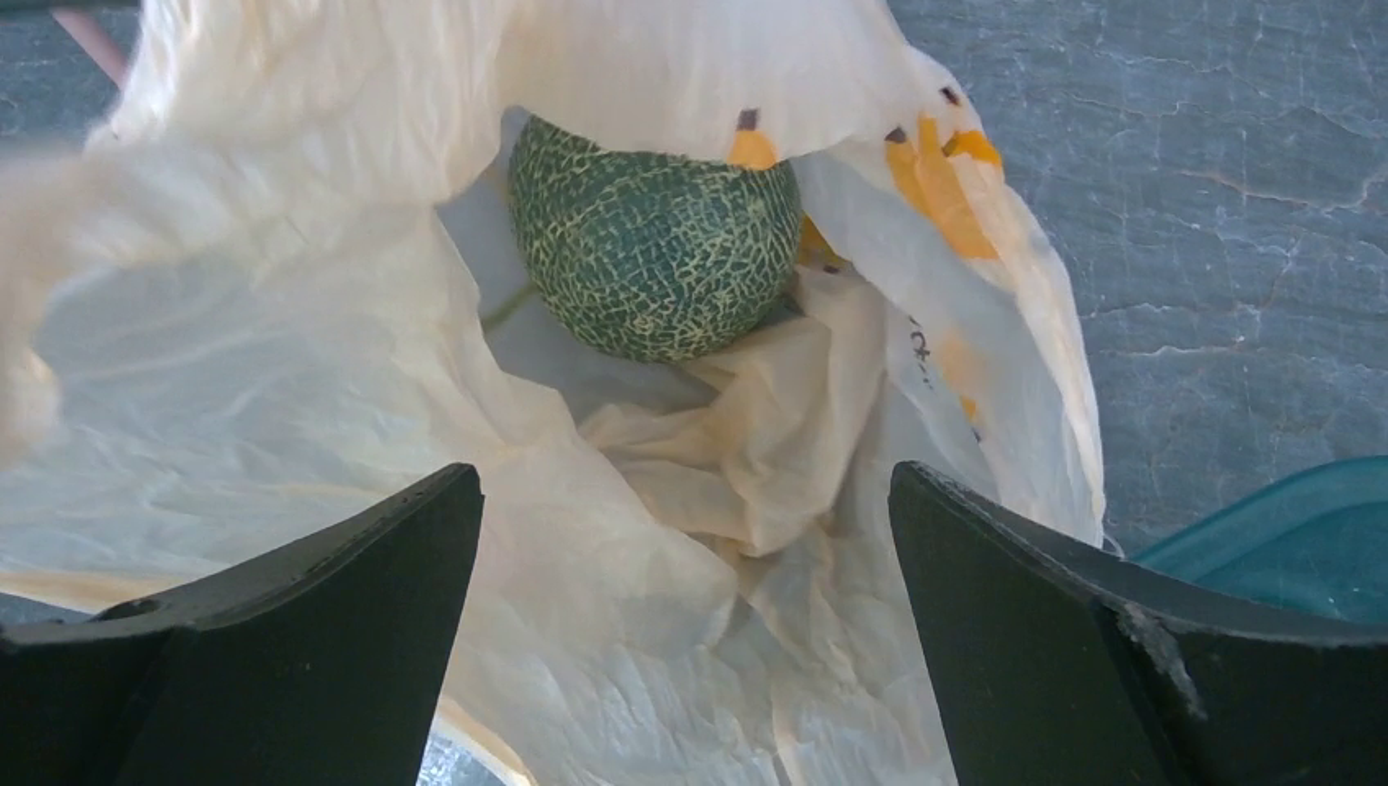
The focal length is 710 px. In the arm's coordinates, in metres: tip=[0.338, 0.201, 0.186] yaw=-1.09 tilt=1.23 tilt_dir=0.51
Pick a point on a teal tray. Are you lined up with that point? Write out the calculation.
Teal tray: pixel (1241, 547)
Spot straight below the gripper: (726, 566)
Error right in the image ≈ 0.162 m
Error up in the image ≈ -0.005 m (as if seen from straight overhead; perspective puts the point's pixel above the landing spot)
Image right, in the arm's axes = (cos(yaw), sin(yaw)) = (cos(-1.09), sin(-1.09)) = (0.462, -0.887)
Image up, in the arm's axes = (-sin(yaw), cos(yaw)) = (0.887, 0.462)
Move = error right × image right + error up × image up = 0.162 × (0.462, -0.887) + (-0.005) × (0.887, 0.462) = (0.070, -0.146) m
New position = tip + move = (0.338, 0.201) + (0.070, -0.146) = (0.408, 0.055) m
Distance to move = √(0.070² + (-0.146)²) = 0.162 m
Lined up (within 0.02 m)? 0.162 ≥ 0.02, so no
